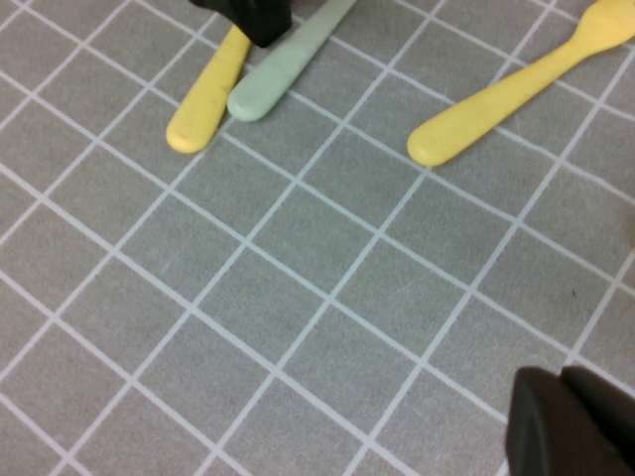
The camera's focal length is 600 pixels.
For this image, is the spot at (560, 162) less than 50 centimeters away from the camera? Yes
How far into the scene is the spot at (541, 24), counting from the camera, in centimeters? Approximately 30.5 centimeters
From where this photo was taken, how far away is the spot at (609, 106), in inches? Approximately 11.3 inches
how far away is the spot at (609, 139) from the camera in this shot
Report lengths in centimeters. Approximately 28.0 centimeters
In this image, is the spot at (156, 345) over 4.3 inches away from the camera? Yes
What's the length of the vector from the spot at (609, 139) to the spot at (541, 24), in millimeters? Approximately 71 millimeters
